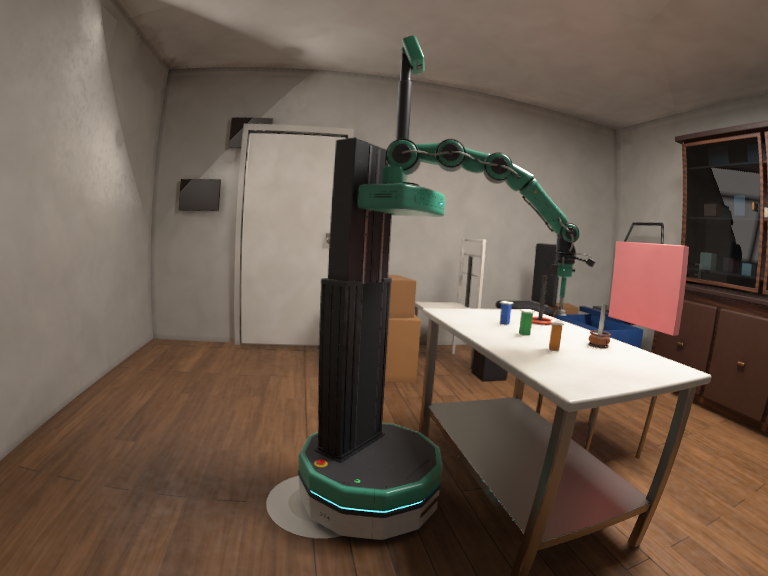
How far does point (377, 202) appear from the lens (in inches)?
47.68

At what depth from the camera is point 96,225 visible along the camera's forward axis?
87.87 inches

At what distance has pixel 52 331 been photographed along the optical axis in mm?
1720

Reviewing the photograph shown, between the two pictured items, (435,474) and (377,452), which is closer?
(435,474)

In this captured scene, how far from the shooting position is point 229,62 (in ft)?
10.231

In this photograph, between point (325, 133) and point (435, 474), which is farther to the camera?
point (325, 133)

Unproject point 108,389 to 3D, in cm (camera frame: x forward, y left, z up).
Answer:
(215.4, 186.3, -68.7)

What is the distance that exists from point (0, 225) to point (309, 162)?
261.8 cm

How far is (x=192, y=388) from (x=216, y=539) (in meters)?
1.499

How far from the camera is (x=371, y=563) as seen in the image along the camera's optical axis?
3.604 feet

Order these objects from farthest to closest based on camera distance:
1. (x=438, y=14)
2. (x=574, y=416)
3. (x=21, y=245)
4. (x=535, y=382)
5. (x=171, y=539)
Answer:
(x=438, y=14)
(x=21, y=245)
(x=171, y=539)
(x=535, y=382)
(x=574, y=416)

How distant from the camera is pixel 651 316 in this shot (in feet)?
5.753

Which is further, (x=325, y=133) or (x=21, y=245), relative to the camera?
(x=325, y=133)

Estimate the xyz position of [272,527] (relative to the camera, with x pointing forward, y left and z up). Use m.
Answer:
(1.233, 0.412, -0.886)

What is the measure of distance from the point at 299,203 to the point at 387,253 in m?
2.238

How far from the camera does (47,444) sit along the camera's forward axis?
137.1cm

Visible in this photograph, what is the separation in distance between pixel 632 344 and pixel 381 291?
2.532 meters

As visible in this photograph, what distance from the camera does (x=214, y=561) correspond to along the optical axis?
1002 millimetres

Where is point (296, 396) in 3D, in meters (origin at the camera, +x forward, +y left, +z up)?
(2.495, 0.578, -0.717)

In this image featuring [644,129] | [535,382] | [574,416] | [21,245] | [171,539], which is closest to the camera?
[574,416]

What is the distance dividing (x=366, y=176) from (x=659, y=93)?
3436 mm

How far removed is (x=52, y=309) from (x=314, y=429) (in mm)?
1714

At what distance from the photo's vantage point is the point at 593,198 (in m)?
4.180
